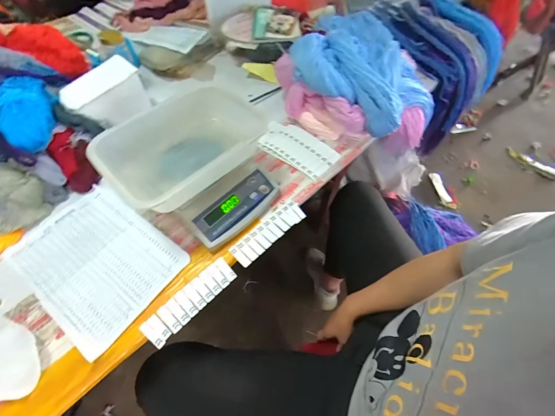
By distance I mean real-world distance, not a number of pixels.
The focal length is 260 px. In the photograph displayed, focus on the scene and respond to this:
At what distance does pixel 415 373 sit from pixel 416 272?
7.92 inches

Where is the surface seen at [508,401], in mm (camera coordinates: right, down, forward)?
(165, 138, 189)

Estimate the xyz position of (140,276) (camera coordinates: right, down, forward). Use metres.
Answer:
(-0.244, 0.122, 0.471)

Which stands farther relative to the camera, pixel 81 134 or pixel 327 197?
pixel 327 197

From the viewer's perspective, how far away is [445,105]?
0.83 metres

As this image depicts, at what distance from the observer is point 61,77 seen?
0.69m

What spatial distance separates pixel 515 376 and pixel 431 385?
0.275 ft

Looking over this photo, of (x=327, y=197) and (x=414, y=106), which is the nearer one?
(x=414, y=106)

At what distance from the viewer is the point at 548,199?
1.34 metres

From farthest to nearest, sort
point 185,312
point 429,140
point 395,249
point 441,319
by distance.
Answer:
point 429,140, point 395,249, point 185,312, point 441,319

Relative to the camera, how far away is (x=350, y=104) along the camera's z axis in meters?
0.57

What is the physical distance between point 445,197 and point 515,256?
49.58 inches

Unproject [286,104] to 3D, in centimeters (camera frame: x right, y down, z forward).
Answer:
(2.5, -27.1, 69.3)

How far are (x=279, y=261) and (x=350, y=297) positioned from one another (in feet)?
2.10

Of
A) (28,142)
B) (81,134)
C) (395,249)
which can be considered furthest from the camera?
(395,249)

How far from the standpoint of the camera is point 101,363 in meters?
0.40

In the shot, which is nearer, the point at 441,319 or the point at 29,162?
the point at 441,319

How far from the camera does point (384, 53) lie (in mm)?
634

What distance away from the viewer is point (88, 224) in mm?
525

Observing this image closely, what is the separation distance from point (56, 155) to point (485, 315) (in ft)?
2.53

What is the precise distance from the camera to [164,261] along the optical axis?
485 millimetres

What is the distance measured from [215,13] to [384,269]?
102.0 centimetres

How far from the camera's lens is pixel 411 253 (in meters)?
0.64
